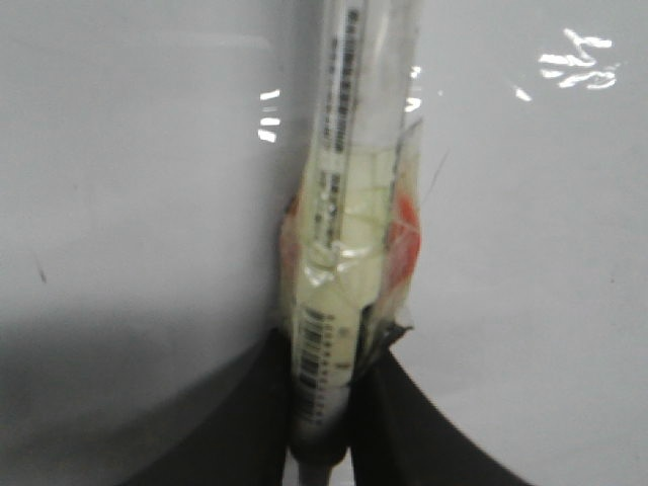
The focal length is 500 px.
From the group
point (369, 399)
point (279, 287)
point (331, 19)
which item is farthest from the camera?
point (279, 287)

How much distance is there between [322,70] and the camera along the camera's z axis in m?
0.077

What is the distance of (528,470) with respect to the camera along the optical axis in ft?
0.487

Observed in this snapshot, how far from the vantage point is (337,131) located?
0.253 feet

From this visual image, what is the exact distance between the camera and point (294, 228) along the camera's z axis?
3.63 inches

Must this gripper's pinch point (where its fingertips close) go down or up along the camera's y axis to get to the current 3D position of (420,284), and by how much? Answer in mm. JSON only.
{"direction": "up", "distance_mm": 18}

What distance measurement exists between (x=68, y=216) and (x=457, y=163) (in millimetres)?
84

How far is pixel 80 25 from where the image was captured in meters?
0.092

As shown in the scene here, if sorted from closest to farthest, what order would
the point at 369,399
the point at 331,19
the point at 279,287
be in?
the point at 331,19
the point at 369,399
the point at 279,287

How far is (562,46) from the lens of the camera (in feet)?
0.362

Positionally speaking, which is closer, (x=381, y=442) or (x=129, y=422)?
(x=381, y=442)

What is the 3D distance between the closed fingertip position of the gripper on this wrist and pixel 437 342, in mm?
32

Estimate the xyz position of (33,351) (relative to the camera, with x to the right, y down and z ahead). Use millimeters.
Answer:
(-62, 28, 108)

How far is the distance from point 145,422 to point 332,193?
0.078 metres

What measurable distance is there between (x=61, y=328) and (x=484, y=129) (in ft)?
0.335

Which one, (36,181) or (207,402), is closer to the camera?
(36,181)

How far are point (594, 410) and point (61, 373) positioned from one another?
0.468ft

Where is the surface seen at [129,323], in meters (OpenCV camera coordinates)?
(-0.043, 0.022, 0.111)

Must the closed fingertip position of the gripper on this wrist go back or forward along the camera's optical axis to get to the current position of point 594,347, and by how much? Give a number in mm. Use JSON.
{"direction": "forward", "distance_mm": 23}

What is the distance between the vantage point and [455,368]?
0.131 metres

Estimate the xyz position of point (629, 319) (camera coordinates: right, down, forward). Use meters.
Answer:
(0.084, 0.027, 0.139)

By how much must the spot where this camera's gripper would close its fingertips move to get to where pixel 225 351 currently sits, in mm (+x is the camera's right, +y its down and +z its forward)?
(-23, -3, 1)

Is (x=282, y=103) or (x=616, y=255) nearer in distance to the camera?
(x=282, y=103)

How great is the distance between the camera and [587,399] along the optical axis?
14.5 centimetres

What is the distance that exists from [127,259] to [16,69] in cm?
4.1

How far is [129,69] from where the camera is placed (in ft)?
0.313

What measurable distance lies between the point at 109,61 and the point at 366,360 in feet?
0.244
